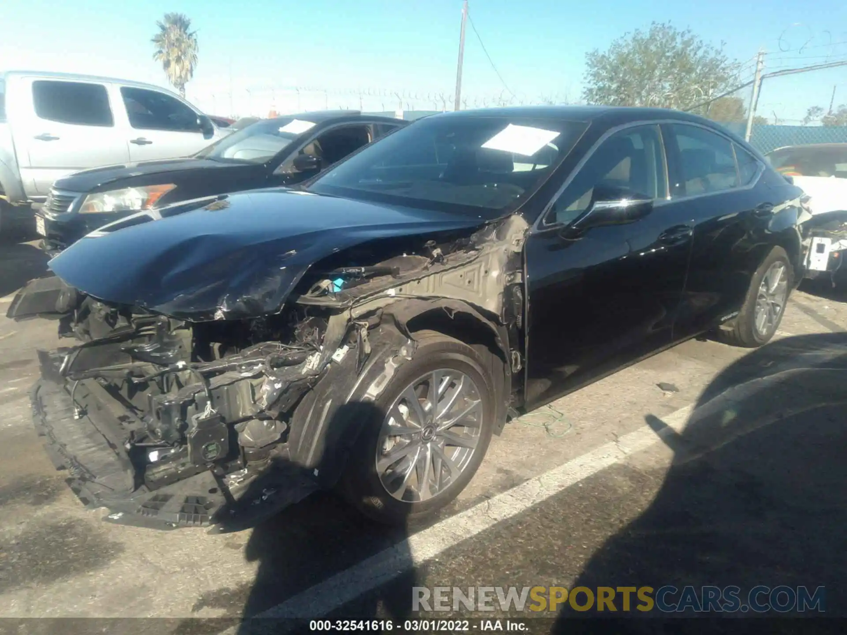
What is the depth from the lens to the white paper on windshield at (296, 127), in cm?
716.0
